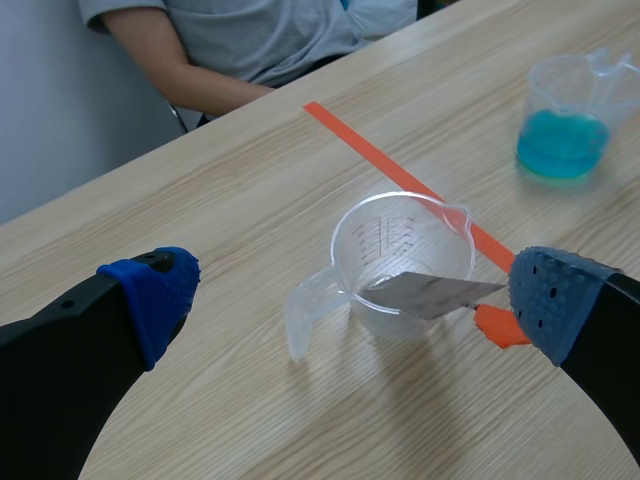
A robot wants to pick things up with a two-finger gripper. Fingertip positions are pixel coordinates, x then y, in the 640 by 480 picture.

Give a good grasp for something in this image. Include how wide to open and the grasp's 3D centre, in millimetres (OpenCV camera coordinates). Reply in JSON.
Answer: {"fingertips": [[389, 273], [481, 263]], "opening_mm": 62, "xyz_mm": [76, 14, 268]}

